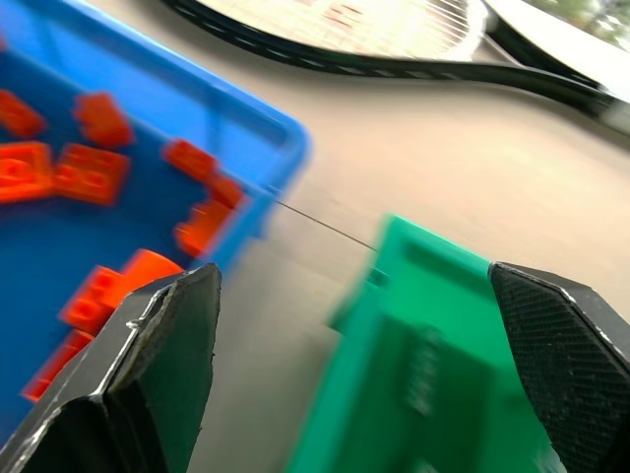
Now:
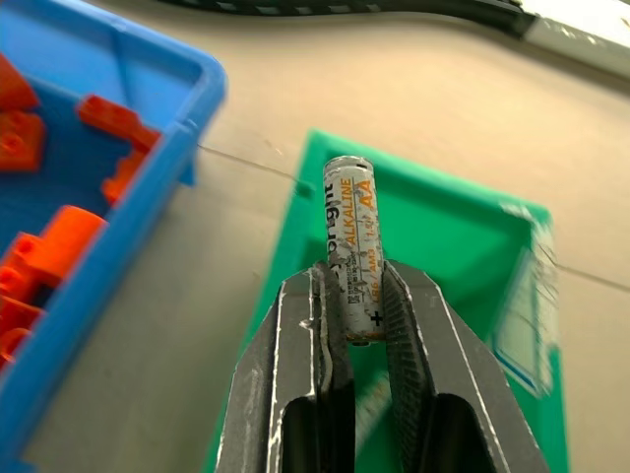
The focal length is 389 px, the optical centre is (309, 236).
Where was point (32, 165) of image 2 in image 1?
[119, 199]
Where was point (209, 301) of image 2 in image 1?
[261, 356]
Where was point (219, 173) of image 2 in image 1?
[285, 227]
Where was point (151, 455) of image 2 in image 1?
out of view
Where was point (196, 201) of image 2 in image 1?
[261, 252]
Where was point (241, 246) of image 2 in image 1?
[298, 305]
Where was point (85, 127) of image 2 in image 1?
[169, 167]
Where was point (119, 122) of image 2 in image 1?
[202, 168]
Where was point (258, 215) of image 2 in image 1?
[318, 275]
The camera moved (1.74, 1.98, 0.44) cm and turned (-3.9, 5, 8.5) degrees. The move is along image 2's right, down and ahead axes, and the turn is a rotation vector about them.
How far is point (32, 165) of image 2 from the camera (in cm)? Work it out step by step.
Same point in image 1: (119, 199)
Lens distortion: small
Corrected for the turn = (119, 199) rotated by (3.9, -5, -8.5) degrees = (68, 202)
Shift in y = 202 - 165 = 37 px
Pixels from centre = 202 - 236 = -34 px
Depth = (focal length * move down - pixels from centre * move ahead) / shift = (389 * 1.98 - (-34) * 0.44) / 37 = (770.22 - (-14.96)) / 37 = 785.18 / 37 = 21.2 cm
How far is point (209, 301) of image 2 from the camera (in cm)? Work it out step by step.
Same point in image 1: (261, 356)
Lens distortion: small
Corrected for the turn = (261, 356) rotated by (3.9, -5, -8.5) degrees = (244, 337)
Shift in y = 337 - 301 = 36 px
Pixels from centre = 337 - 236 = 101 px
Depth = (focal length * move down - pixels from centre * move ahead) / shift = (389 * 1.98 - 101 * 0.44) / 36 = (770.22 - 44.44) / 36 = 725.78 / 36 = 20.2 cm
